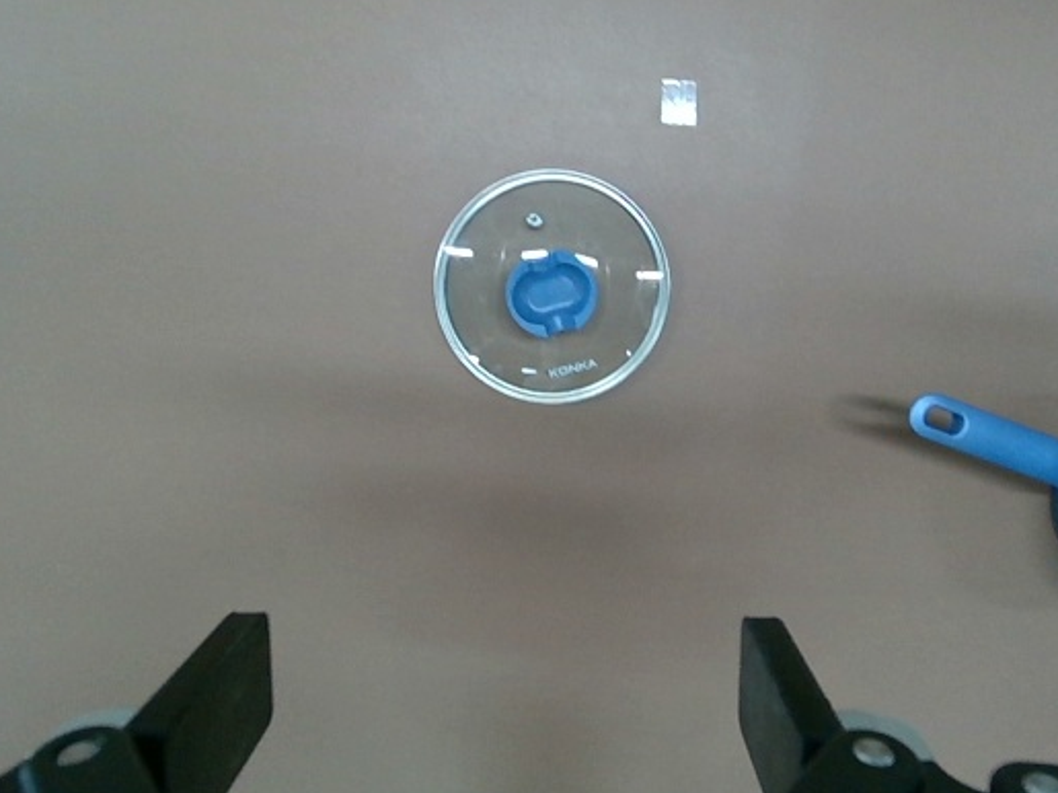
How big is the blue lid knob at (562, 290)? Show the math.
Physical size ≈ 6.2 cm
Opposite edges: (507, 307), (596, 281)
Size in pixels = √((596 − 507)² + (307 − 281)²) = 93 px
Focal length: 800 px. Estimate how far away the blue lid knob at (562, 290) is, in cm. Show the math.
Depth = focal length × physical size / size in pixels = 800 × 6.2 / 93 = 53.3 cm
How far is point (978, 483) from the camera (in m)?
0.62
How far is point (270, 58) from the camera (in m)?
0.56
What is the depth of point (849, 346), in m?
0.60
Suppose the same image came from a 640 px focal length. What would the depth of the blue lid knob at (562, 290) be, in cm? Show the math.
Depth = focal length × physical size / size in pixels = 640 × 6.2 / 93 = 42.7 cm
